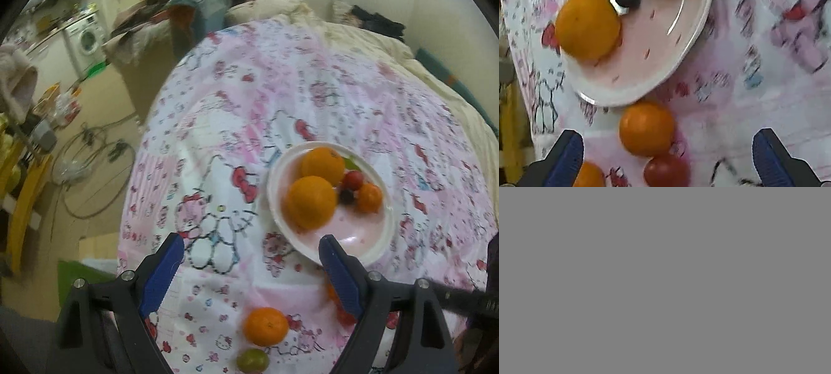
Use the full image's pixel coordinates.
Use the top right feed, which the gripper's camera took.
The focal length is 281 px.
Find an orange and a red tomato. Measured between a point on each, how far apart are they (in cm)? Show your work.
Orange: pixel (647, 129), depth ≈ 19.3 cm
Red tomato: pixel (666, 173), depth ≈ 18.9 cm
Difference in the image plane ≈ 3.4 cm
Depth difference = 19.3 - 18.9 = 0.4 cm
Straight-line distance = √(difference in the image plane² + depth difference²) = √(3.4² + 0.4²) = 3.4 cm
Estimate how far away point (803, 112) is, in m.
0.146
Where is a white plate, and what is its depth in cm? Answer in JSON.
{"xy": [693, 31], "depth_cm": 18.2}
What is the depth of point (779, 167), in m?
0.084
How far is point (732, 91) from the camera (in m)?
0.179
